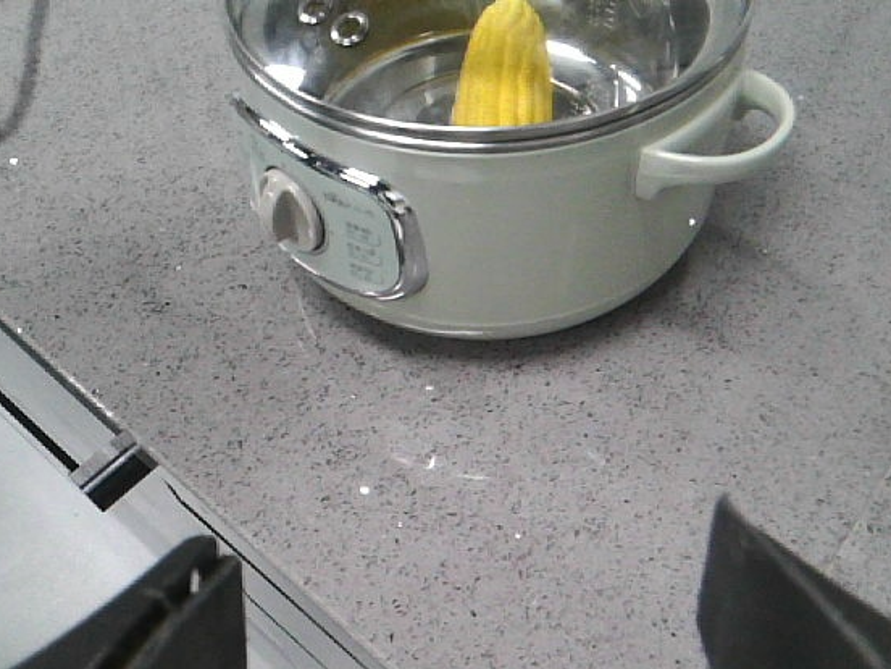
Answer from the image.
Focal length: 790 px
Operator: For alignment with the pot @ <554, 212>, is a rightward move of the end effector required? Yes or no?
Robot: Yes.
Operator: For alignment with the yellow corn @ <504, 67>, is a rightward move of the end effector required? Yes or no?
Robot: Yes.
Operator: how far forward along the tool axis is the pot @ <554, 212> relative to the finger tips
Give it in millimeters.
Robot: 226 mm.
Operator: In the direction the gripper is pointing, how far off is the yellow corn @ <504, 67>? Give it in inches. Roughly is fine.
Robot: 13 in.
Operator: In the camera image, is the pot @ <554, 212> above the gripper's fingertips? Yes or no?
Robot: Yes.
